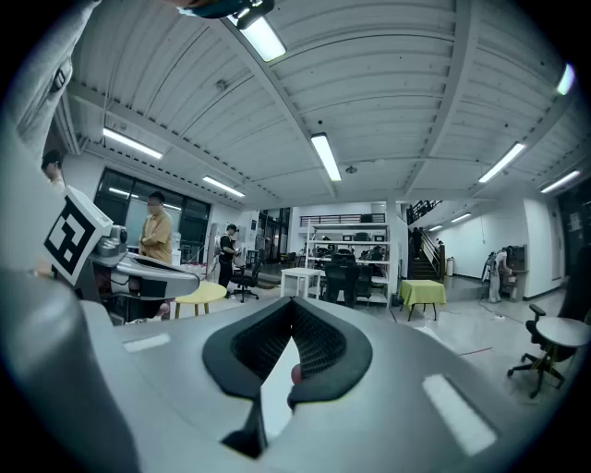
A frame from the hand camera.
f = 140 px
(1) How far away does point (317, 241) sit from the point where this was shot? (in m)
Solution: 3.323 metres.
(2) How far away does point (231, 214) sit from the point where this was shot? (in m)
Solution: 4.944 metres.
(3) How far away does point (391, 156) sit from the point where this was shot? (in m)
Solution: 2.034 metres.
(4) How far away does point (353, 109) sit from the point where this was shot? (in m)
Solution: 1.331 metres.
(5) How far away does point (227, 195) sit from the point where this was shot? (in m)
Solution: 4.484 metres.
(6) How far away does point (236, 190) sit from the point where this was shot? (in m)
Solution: 3.375 metres.
